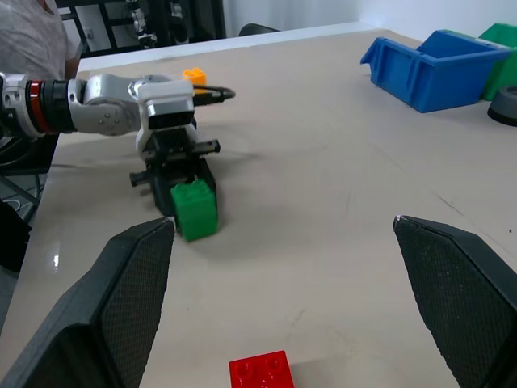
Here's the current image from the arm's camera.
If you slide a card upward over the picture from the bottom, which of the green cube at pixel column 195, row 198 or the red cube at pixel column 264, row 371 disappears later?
the green cube
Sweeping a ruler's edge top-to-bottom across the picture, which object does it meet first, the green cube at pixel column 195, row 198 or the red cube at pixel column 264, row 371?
the green cube
